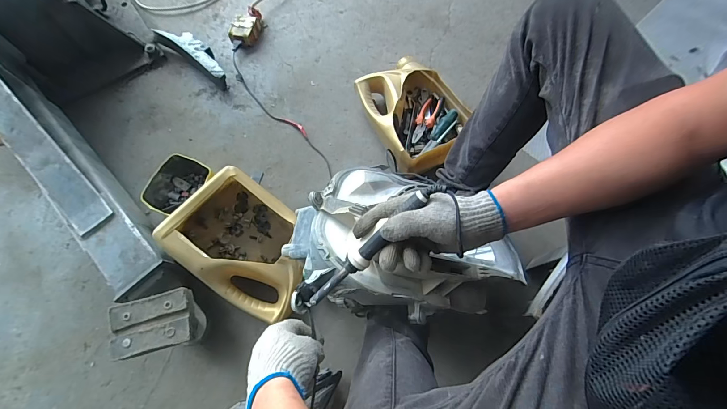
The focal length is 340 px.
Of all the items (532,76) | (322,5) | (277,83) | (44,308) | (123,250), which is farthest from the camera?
(322,5)

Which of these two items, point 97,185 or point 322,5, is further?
point 322,5

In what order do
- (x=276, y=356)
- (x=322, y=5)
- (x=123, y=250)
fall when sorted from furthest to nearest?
(x=322, y=5) → (x=123, y=250) → (x=276, y=356)

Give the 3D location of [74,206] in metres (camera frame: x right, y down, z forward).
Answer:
(-0.563, 0.004, 0.660)

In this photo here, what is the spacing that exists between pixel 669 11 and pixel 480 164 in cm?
97.7

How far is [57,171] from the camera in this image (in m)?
0.676

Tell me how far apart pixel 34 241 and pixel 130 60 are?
53.5 centimetres

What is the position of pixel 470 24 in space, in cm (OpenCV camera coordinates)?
(31.8, -53.5, 101.0)

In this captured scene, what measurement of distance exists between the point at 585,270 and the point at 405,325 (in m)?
0.243

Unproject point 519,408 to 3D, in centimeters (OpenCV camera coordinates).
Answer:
(13.1, 17.1, 28.5)

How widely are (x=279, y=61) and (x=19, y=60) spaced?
2.032ft

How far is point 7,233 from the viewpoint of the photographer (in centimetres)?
78.8

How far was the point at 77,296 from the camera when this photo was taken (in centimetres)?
72.1

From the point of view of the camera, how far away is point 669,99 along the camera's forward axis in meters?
0.340

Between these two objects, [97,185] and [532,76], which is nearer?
[532,76]

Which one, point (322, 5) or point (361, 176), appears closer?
point (361, 176)

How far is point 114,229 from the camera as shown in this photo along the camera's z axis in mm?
654

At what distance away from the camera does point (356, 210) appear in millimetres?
476

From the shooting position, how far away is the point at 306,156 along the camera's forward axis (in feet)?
2.775

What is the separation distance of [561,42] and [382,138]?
15.53 inches

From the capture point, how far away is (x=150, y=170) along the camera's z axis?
0.836 metres

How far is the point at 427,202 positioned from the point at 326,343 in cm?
42.1

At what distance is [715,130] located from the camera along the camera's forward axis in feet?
1.028
